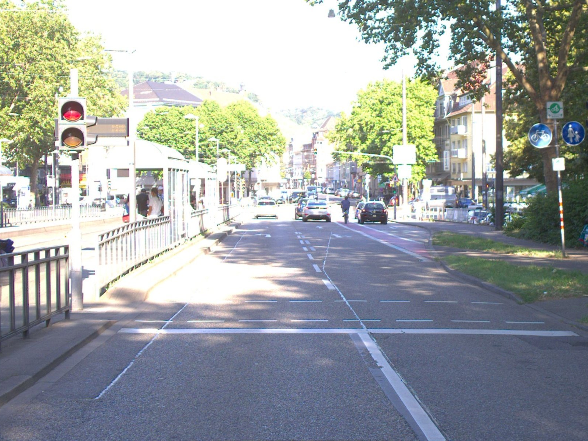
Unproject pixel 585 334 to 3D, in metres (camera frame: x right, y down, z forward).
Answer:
(3.63, 1.41, 15.65)

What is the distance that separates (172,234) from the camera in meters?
31.1

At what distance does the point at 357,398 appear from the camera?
10298 millimetres

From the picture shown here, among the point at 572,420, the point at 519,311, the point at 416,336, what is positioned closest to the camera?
the point at 572,420

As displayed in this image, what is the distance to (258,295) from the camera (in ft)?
70.1

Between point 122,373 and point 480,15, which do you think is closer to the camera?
point 122,373

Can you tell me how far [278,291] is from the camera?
2221cm

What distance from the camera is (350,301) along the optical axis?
1994cm

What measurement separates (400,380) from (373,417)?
6.63ft

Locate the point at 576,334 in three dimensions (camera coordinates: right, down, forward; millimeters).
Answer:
(3514, 1408, 15625)

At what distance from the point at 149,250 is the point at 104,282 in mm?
3597

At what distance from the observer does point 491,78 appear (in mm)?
50992

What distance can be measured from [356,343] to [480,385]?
3.39 m

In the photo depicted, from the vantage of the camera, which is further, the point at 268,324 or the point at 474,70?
the point at 474,70

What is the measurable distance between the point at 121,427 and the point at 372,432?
1.78 meters

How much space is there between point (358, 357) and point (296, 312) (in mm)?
5340

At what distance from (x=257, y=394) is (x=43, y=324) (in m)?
4.54

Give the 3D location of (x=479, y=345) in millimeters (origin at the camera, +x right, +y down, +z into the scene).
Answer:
(2094, 1405, 14242)

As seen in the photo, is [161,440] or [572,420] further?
[572,420]

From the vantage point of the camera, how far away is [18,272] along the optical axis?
13078 millimetres

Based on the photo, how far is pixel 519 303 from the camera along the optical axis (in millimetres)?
20279

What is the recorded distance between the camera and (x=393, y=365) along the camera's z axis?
12.4 meters

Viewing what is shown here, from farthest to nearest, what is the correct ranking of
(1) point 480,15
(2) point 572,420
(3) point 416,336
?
(1) point 480,15 > (3) point 416,336 > (2) point 572,420
